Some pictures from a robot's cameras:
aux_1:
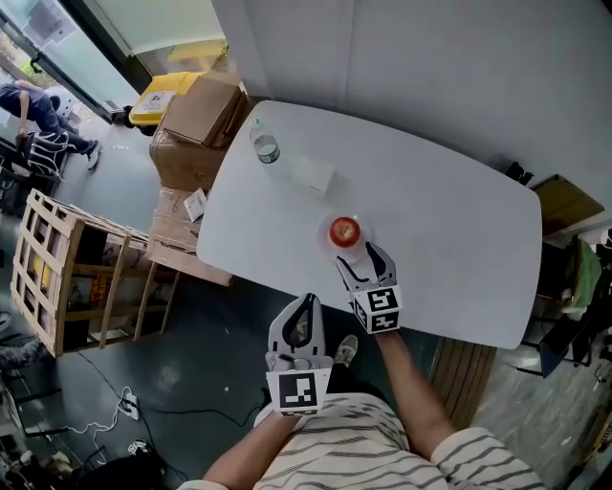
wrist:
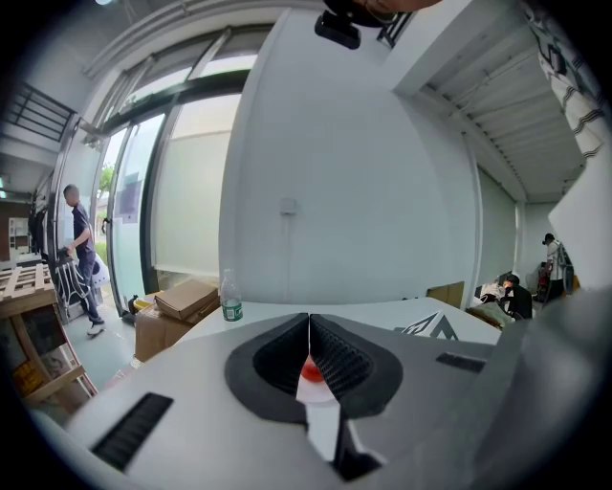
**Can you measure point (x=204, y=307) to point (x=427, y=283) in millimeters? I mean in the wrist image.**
1396

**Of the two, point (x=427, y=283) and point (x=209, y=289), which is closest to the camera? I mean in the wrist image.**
point (x=209, y=289)

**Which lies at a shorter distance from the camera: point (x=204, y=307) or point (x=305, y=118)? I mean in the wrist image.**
point (x=204, y=307)

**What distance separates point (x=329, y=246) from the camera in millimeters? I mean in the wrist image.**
766

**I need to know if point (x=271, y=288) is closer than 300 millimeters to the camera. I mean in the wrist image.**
No.

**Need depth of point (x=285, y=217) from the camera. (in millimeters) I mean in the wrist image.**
733

